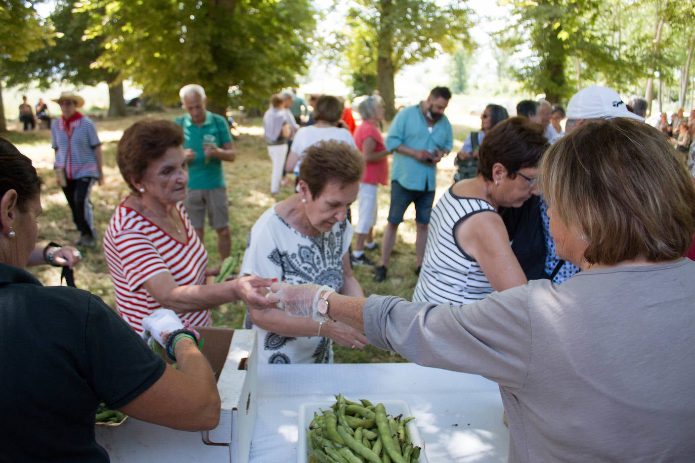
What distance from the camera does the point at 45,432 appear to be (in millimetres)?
1049

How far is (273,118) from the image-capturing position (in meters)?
8.59

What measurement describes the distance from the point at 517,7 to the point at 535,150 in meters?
16.1

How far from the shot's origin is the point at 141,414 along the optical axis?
1.16 meters

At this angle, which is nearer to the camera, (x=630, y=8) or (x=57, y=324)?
(x=57, y=324)

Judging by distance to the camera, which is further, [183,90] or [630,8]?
[630,8]

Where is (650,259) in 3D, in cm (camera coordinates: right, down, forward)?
(69, 6, 110)

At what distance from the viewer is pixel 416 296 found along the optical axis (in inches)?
103

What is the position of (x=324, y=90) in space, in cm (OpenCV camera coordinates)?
(-45, -279, 962)

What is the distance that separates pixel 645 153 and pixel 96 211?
8.44 m

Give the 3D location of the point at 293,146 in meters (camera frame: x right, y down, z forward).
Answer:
(-0.63, -0.99, 5.65)

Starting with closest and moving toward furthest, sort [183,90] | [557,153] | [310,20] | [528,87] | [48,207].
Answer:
[557,153], [183,90], [48,207], [310,20], [528,87]

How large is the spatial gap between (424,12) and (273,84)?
8.30m

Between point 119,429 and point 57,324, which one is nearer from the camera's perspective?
point 57,324

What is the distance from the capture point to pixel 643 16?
53.3 ft

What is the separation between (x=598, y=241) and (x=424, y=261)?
1.50m

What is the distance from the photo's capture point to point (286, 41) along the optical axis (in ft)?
44.5

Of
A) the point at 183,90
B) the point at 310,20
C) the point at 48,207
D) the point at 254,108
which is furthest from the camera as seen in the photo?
the point at 254,108

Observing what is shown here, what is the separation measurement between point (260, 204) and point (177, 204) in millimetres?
6168

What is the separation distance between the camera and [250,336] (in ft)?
5.96

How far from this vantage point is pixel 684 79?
18.4 metres

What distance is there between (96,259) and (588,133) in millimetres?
6165

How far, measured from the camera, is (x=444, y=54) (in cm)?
2086
